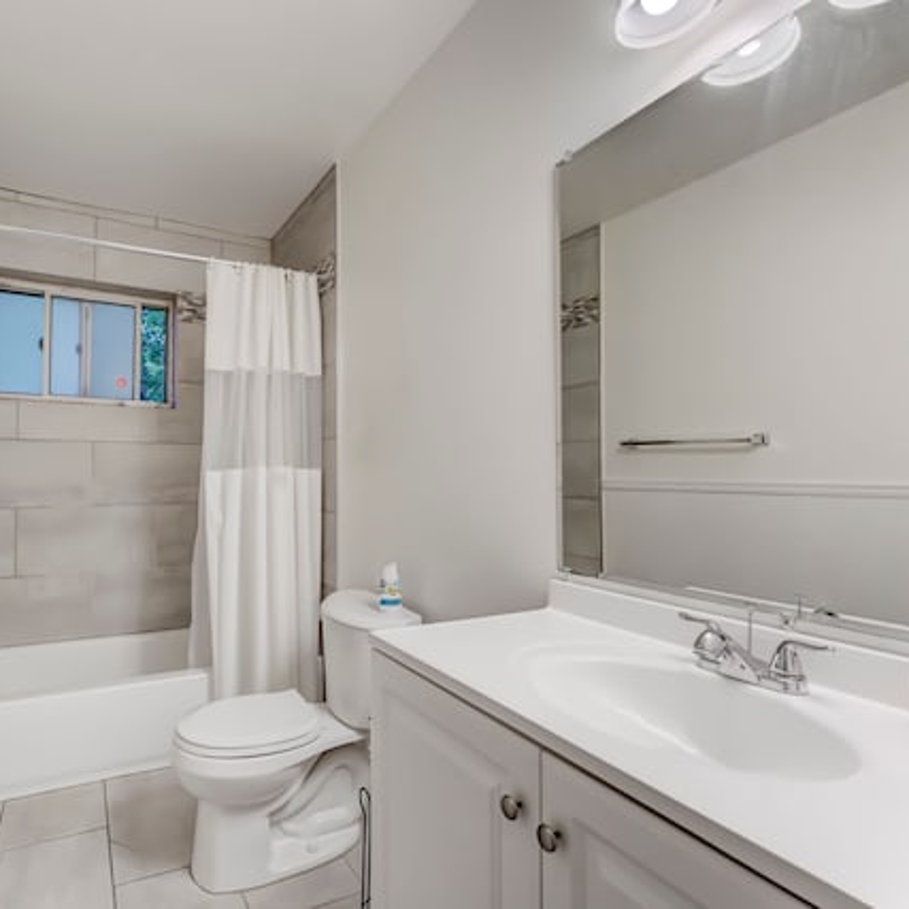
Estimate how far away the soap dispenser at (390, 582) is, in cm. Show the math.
Edges: (389, 563), (391, 607)
True size ≈ 13.4 cm
Size in the image = √((391 - 389)² + (607 - 563)²) = 44 px
Focal length ≈ 600 px
Depth = focal length × true size / size in the image = 600 × 13.4 / 44 = 182.7 cm
